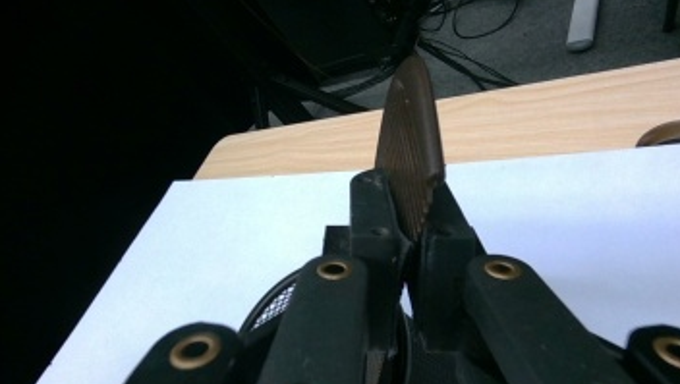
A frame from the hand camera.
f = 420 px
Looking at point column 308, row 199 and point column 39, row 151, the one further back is point column 39, row 151.
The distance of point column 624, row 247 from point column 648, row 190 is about 0.038 meters.
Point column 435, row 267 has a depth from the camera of 0.080 meters.
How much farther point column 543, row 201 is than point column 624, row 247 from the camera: 0.041 meters.
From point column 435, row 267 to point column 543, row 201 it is 0.206 meters.
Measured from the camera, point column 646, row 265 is 0.203 meters away.
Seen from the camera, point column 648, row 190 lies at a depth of 0.223 meters.
